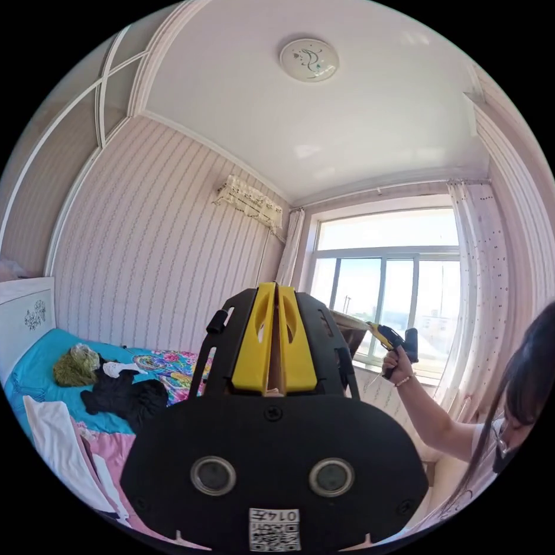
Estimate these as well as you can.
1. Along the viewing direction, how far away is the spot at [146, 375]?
I'd estimate 893 millimeters.
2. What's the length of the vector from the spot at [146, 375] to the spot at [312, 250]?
Straight line: 2468 millimeters.
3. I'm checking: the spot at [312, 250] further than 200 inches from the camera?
No.
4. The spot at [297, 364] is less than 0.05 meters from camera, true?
No.
